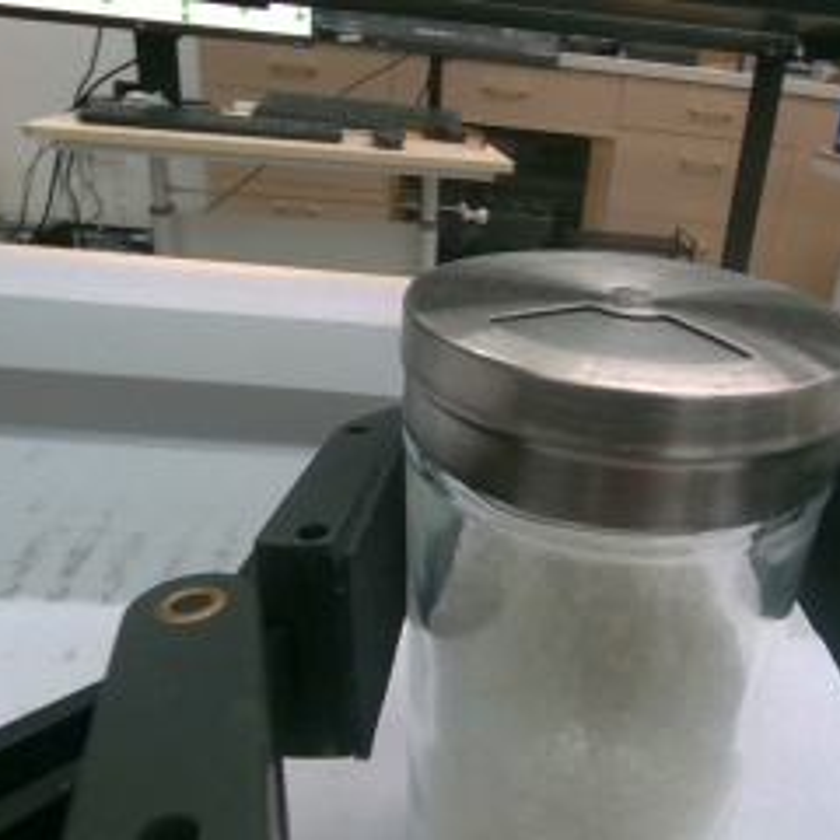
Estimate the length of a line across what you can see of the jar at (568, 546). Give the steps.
Physical size ≈ 4.5 cm
Edge pixels: (411, 546), (803, 546)
Size in the image = 803 - 411 = 392 px
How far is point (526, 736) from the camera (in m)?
0.09
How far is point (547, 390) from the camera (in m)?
0.07
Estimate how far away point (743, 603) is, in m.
0.09
